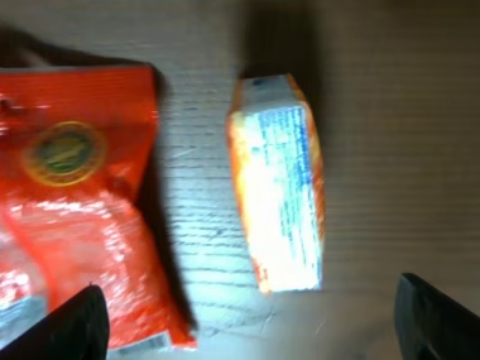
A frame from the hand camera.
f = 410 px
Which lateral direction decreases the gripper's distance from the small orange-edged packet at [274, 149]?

right

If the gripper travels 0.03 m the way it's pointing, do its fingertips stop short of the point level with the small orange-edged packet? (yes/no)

yes

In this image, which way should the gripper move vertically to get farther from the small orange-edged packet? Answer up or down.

down

